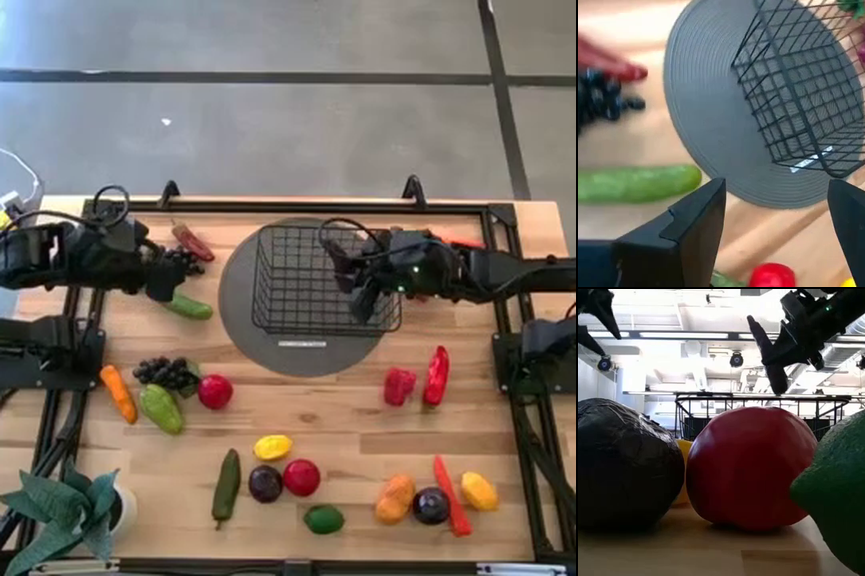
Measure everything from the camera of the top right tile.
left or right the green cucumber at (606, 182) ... Left
